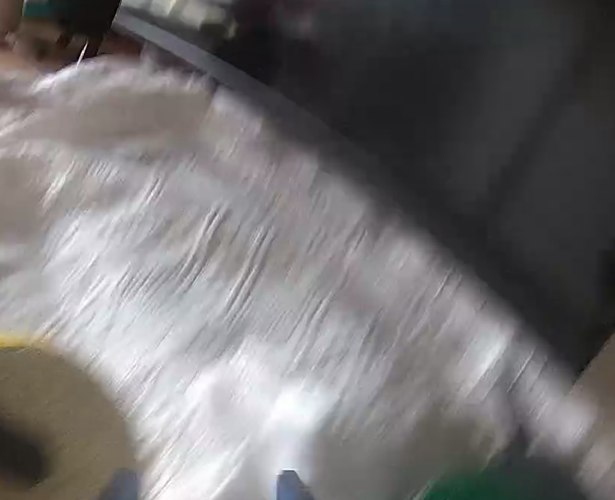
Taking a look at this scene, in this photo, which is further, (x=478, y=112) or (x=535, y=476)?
(x=478, y=112)

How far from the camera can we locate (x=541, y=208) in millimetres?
316

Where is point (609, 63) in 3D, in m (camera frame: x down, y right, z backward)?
(-0.113, 0.177, -0.280)

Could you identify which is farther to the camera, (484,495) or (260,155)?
(260,155)

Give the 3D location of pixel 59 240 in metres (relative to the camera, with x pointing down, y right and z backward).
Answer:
(-0.010, -0.168, -0.359)

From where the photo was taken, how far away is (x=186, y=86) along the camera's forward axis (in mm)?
565

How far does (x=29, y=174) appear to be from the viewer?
0.378 m

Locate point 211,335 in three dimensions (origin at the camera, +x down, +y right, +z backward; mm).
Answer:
(46, -51, -296)

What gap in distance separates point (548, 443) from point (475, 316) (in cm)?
10.6

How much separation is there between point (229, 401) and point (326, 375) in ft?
0.179

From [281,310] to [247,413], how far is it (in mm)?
74

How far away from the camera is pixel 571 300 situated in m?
0.299

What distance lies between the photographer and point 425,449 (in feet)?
0.917

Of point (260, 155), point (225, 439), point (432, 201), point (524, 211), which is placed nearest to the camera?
point (225, 439)

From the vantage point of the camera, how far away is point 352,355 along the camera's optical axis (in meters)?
0.304

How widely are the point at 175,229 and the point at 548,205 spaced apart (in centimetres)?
22.9

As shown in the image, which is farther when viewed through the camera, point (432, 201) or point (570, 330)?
point (432, 201)

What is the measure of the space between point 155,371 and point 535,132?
26.0 cm

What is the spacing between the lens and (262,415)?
10.28 inches

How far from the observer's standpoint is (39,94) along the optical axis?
57.6cm

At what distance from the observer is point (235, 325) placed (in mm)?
306

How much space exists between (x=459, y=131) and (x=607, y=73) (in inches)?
4.36

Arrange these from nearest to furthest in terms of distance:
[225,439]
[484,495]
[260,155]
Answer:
[484,495], [225,439], [260,155]
